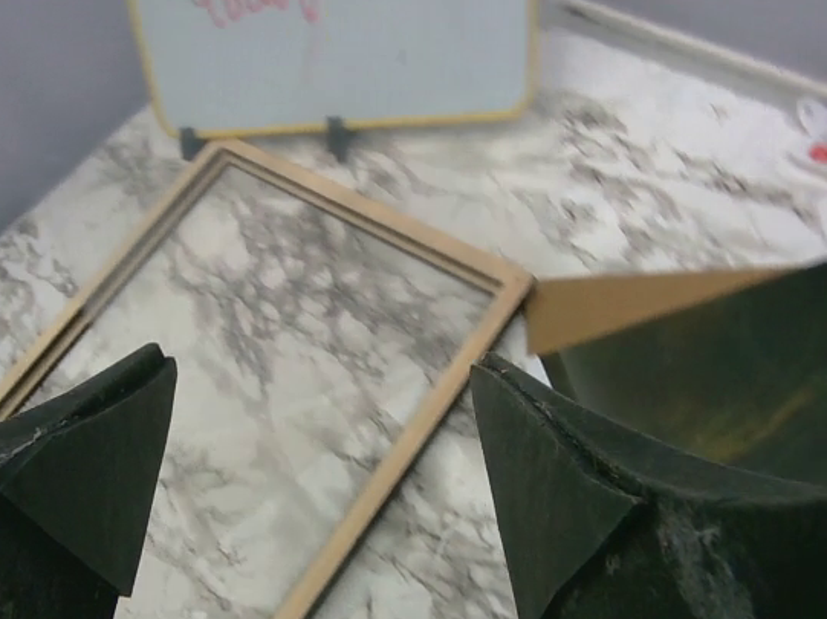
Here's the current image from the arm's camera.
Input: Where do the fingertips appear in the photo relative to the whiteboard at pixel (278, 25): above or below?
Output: The fingertips appear below the whiteboard at pixel (278, 25) in the photo.
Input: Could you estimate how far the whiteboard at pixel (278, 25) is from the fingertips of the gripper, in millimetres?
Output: The whiteboard at pixel (278, 25) is 433 mm away.
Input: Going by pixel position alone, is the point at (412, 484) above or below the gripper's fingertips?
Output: The point at (412, 484) appears below the gripper's fingertips in the frame.
